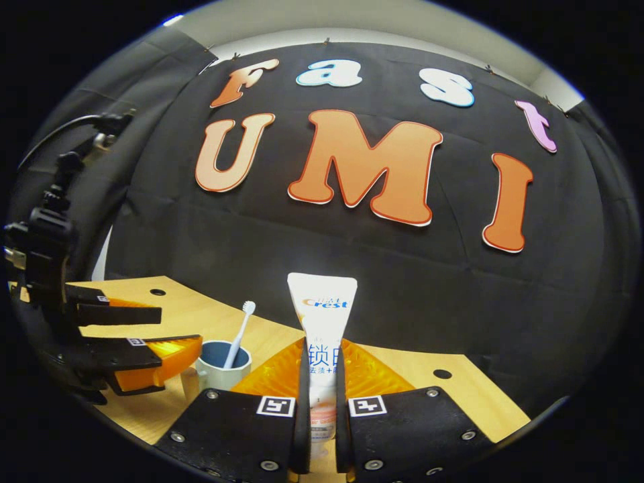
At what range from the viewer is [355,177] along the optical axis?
454 mm

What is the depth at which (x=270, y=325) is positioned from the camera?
48.6cm

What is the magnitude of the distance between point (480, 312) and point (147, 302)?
2.740 ft

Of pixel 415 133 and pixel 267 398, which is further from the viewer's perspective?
pixel 415 133

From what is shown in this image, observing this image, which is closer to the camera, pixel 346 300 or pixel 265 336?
pixel 346 300

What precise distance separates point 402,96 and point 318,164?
331 mm

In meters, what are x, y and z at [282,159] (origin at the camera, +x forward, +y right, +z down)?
(0.498, -0.098, -0.233)

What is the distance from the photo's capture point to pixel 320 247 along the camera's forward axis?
0.49 meters

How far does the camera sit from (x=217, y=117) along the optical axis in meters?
0.56

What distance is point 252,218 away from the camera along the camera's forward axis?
1.733 feet

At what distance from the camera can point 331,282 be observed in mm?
156

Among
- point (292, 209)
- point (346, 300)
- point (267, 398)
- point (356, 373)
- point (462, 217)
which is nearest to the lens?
point (267, 398)

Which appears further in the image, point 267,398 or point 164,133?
point 164,133

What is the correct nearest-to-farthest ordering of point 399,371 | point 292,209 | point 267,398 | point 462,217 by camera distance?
point 267,398 < point 399,371 < point 462,217 < point 292,209

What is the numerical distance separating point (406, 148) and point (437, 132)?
0.10 meters

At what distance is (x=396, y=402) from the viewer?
5.5 centimetres

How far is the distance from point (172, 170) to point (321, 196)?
0.58m

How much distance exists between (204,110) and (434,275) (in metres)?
0.97

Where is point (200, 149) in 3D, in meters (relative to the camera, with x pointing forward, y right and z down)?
(0.577, -0.409, -0.354)

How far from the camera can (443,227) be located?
41.2cm

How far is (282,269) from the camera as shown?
1.684ft

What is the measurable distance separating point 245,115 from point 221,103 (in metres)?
0.18

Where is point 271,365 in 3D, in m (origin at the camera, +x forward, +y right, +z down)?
(0.095, -0.027, 0.075)
